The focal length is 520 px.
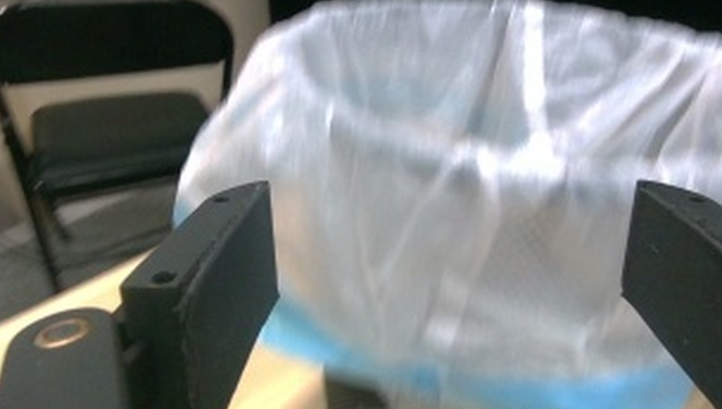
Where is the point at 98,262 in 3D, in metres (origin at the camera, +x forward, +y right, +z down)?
(1.476, -0.717, 0.158)

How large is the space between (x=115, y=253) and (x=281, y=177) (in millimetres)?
1492

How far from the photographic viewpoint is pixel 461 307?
0.544 feet

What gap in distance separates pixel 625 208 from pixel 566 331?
0.147 feet

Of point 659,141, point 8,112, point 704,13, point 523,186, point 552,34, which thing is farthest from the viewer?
point 8,112

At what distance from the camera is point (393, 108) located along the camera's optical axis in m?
0.333

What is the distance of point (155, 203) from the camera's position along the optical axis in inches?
67.91

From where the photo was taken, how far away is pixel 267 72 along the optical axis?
0.699 ft

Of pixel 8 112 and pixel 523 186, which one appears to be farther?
pixel 8 112

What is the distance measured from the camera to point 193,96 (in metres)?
1.418

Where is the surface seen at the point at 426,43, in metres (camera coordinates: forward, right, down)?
(0.330, 0.043, -0.105)

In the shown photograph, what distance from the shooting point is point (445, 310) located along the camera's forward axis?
0.546 ft

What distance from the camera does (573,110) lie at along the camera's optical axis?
0.310 meters

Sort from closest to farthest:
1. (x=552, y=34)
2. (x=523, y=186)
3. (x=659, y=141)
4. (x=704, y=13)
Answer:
(x=523, y=186) < (x=659, y=141) < (x=552, y=34) < (x=704, y=13)

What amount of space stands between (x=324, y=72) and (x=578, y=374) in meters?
0.190

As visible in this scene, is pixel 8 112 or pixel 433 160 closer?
pixel 433 160

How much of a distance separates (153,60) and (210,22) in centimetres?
13.6

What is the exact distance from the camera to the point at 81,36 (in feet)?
3.117

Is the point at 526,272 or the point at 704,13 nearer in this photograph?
the point at 526,272

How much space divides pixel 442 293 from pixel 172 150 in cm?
112.2

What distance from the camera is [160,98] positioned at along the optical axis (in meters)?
1.386

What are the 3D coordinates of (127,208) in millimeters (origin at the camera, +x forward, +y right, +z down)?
(1701, -742, 9)
